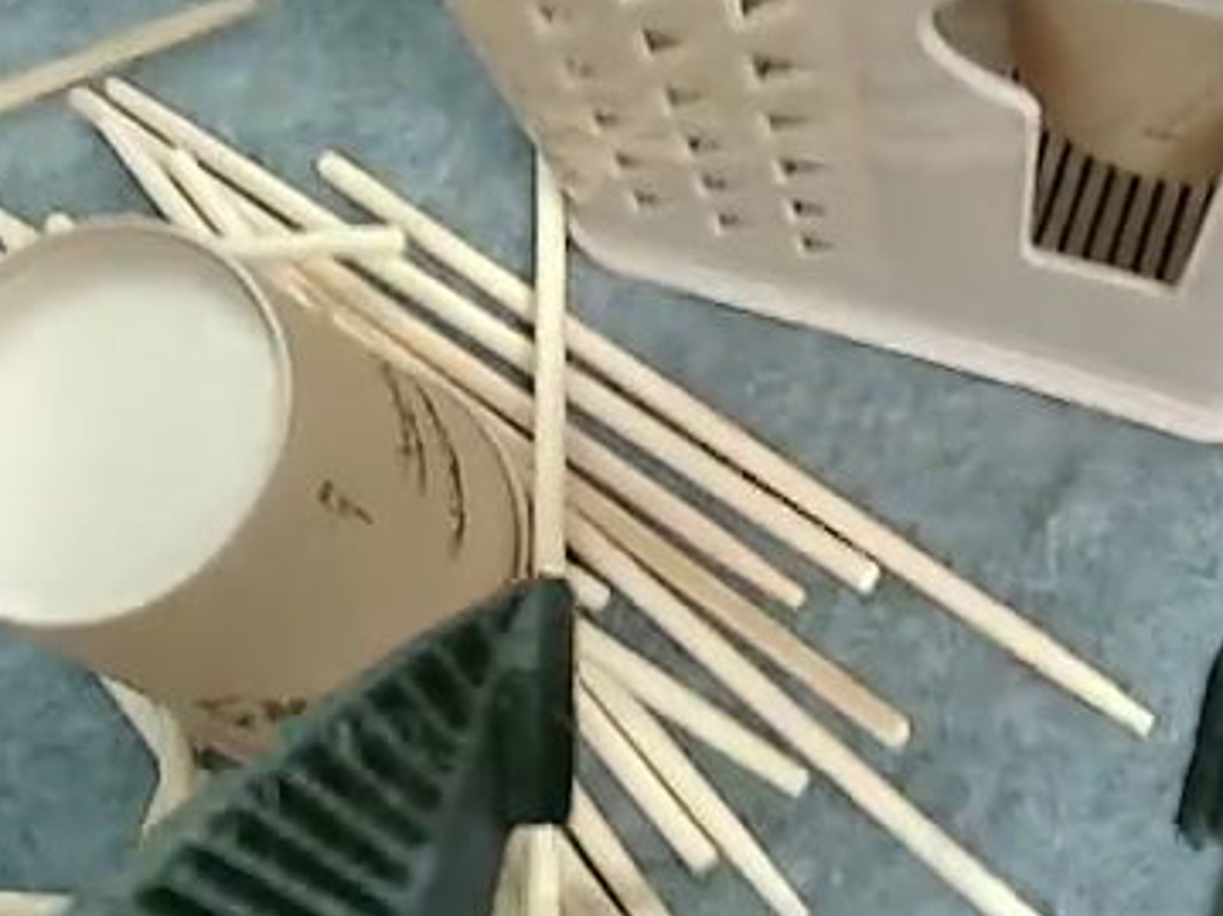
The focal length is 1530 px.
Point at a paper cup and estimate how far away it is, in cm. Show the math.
Pixel: (161, 468)
Endpoints: (95, 665), (307, 307)
Size in pixels = sqrt((307 - 95)**2 + (665 - 307)**2) = 416 px
Real size ~ 5.0 cm
Depth = focal length * real size / size in pixels = 1530 * 5.0 / 416 = 18.4 cm
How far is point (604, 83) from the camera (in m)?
0.22
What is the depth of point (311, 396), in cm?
18.8
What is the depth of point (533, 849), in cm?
25.5
